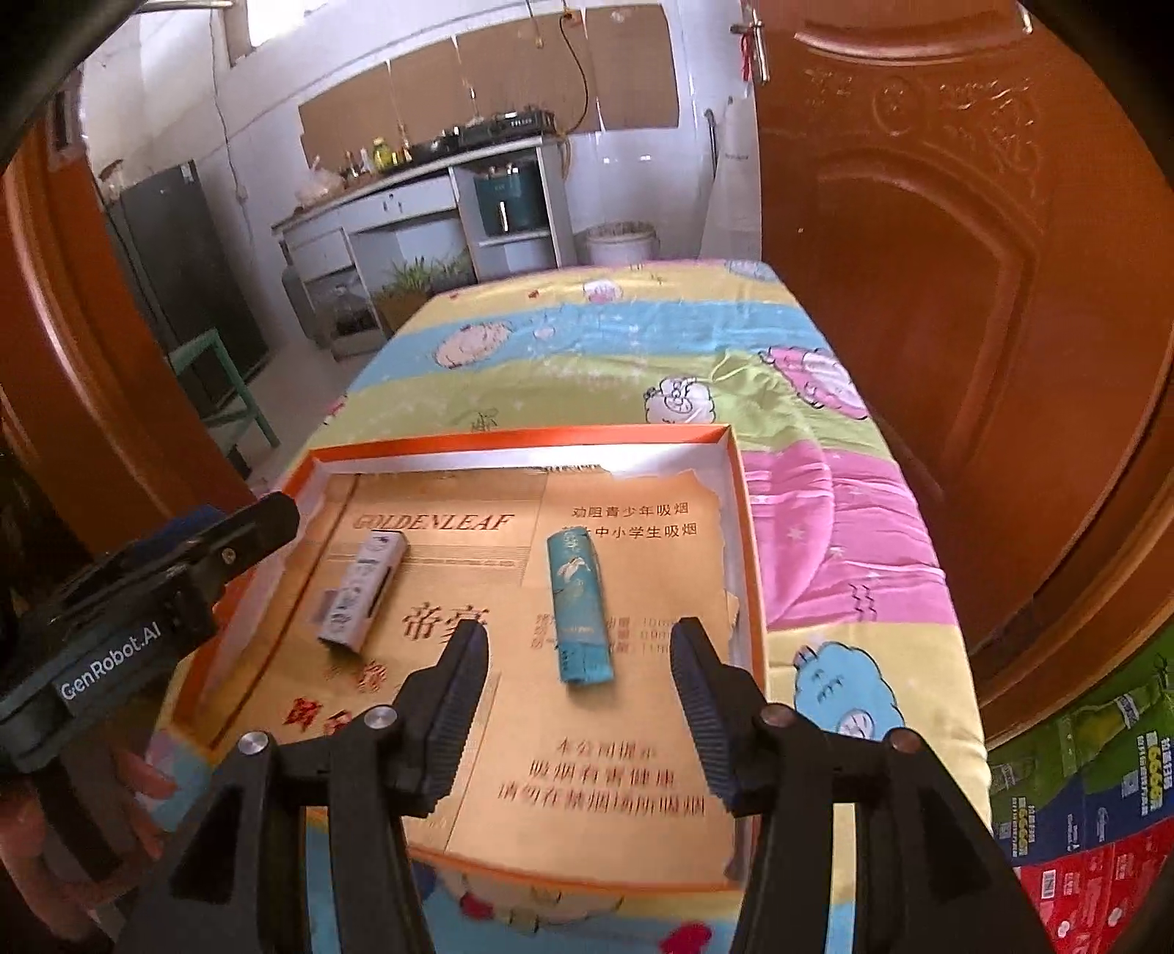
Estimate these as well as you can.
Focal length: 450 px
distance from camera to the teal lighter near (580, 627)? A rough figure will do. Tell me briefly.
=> Looking through the camera, the teal lighter near (580, 627) is about 193mm away.
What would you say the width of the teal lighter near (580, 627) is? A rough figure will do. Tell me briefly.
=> The width across the teal lighter near (580, 627) works out to 22mm.
